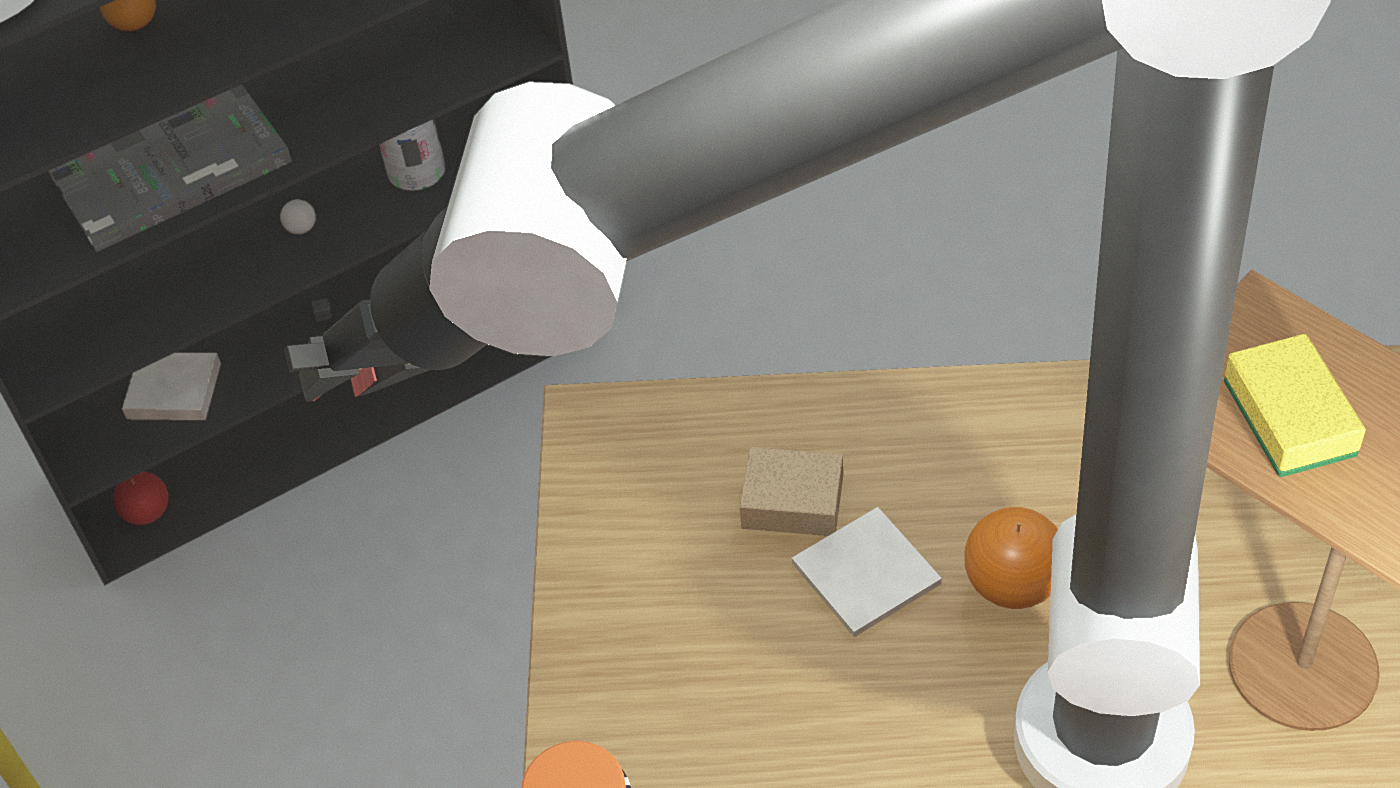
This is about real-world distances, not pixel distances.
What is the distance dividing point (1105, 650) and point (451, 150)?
4.905ft

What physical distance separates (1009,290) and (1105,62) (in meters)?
0.493

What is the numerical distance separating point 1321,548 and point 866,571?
365 millimetres

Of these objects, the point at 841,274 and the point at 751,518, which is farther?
the point at 841,274

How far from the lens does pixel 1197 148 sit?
1008 mm

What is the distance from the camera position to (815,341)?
284.7 cm

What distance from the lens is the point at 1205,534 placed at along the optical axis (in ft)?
5.451

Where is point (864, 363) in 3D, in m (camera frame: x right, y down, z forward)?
(0.226, -0.042, 2.817)

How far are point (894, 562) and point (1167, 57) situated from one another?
770mm

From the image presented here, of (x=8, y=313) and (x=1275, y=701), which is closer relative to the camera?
(x=1275, y=701)

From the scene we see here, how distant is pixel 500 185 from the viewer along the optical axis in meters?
1.052

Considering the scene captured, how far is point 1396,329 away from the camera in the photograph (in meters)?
2.790

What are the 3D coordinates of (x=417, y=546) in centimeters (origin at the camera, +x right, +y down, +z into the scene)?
(-36.9, 19.9, 267.7)

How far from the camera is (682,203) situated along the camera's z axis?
1.038 metres

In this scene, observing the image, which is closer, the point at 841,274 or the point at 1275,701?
the point at 1275,701

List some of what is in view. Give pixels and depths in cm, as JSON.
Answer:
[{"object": "sponge", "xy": [1293, 405], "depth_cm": 134.6}, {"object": "tile", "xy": [866, 571], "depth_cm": 165.1}]

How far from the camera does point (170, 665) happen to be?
258.9 centimetres

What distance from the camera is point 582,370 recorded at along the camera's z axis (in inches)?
111.93
